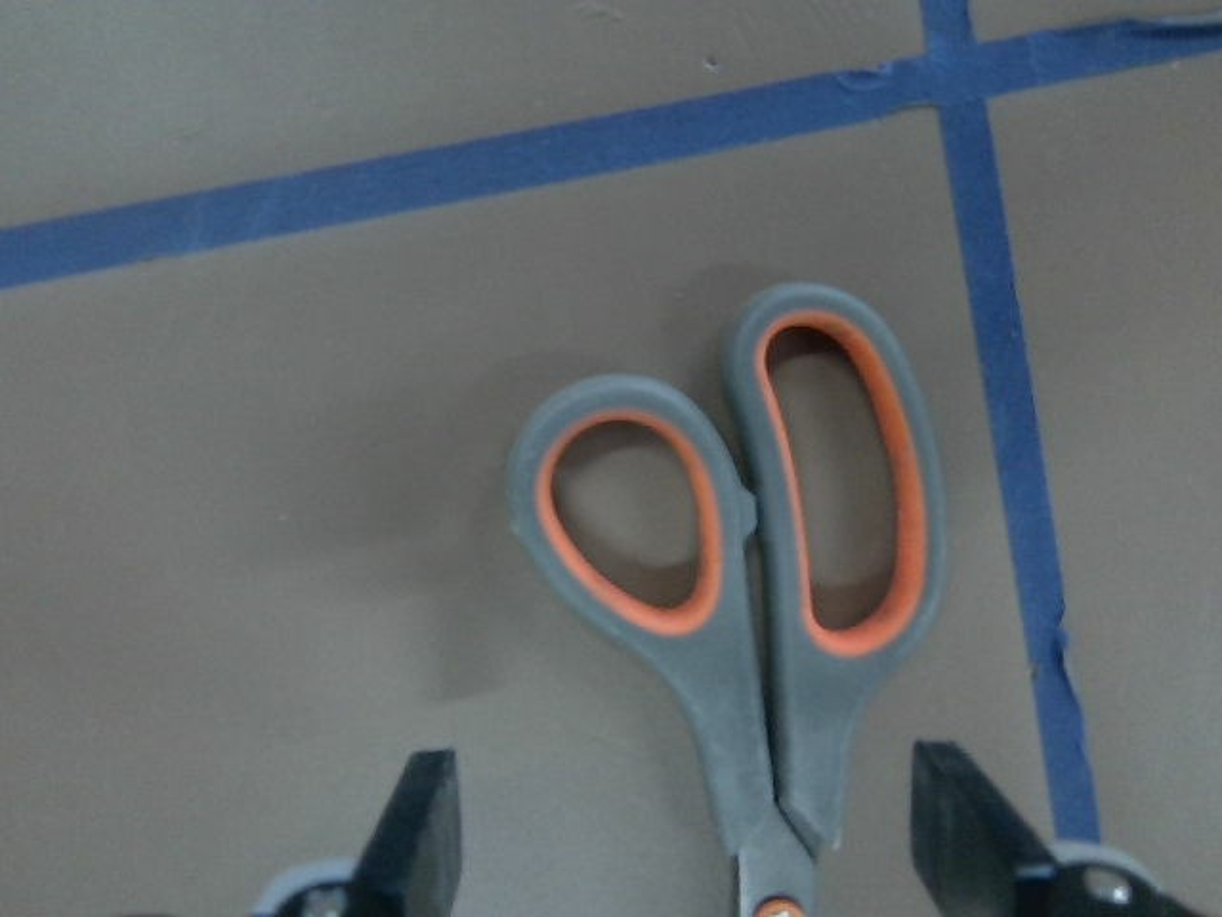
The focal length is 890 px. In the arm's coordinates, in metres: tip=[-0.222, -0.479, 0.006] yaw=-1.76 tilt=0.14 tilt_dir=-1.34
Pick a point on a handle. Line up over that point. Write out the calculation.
Handle: at (697, 640)
Where the gripper would land: (669, 756)
Gap right in the picture ~ 0.003 m
Gap up in the picture ~ 0.025 m
Picture right, in the arm's axes = (cos(yaw), sin(yaw)) = (cos(-1.76), sin(-1.76)) = (-0.188, -0.982)
Picture up, in the arm's axes = (-sin(yaw), cos(yaw)) = (0.982, -0.188)
Move = gap right * picture right + gap up * picture up = 0.003 * (-0.188, -0.982) + 0.025 * (0.982, -0.188) = (0.024, -0.008) m
Target = tip + move = (-0.222, -0.479) + (0.024, -0.008) = (-0.198, -0.487) m
Distance to move = sqrt(0.024**2 + (-0.008)**2) = 0.025 m
Lined up before moving (within 0.02 m)? 0.025 >= 0.02, so no
